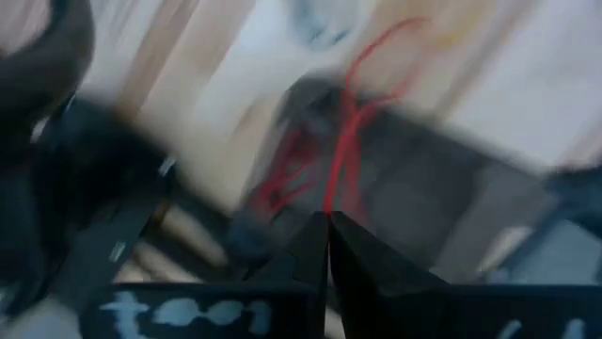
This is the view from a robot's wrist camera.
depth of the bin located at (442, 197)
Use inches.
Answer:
11.2 inches
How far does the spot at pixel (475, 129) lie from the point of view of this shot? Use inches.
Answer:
10.6 inches
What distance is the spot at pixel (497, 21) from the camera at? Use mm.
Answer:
248 millimetres
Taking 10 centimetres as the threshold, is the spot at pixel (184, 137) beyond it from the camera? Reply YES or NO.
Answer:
YES
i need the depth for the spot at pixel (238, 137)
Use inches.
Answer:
11.4 inches
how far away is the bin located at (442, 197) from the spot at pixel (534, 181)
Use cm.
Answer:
8.2 centimetres
